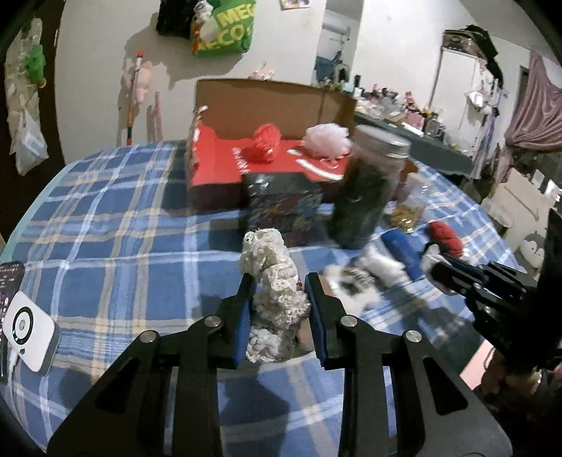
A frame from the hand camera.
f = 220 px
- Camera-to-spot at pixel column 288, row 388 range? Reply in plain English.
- Measured from the camera, the spot at pixel column 288, row 388 is 11.4 centimetres away.
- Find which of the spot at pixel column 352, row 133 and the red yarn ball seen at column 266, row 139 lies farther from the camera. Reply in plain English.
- Of the spot at pixel column 352, row 133 and the red yarn ball seen at column 266, row 139, the camera is farther from the spot at pixel column 352, row 133.
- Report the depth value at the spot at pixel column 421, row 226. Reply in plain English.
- The spot at pixel column 421, row 226 has a depth from the camera of 28.8 centimetres.
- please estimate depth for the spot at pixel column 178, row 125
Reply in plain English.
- The spot at pixel column 178, row 125 appears at a camera distance of 110.7 centimetres.
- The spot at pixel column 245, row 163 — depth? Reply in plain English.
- In camera coordinates, the spot at pixel column 245, row 163 has a depth of 34.5 centimetres.
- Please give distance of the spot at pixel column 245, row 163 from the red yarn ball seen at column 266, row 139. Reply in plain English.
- A straight line from the spot at pixel column 245, row 163 to the red yarn ball seen at column 266, row 139 would be 5.4 centimetres long.
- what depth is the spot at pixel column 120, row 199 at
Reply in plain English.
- Seen from the camera, the spot at pixel column 120, row 199 lies at a depth of 23.5 centimetres.
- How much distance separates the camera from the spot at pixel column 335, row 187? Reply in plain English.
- From the viewpoint of this photo, the spot at pixel column 335, row 187 is 26.6 centimetres away.
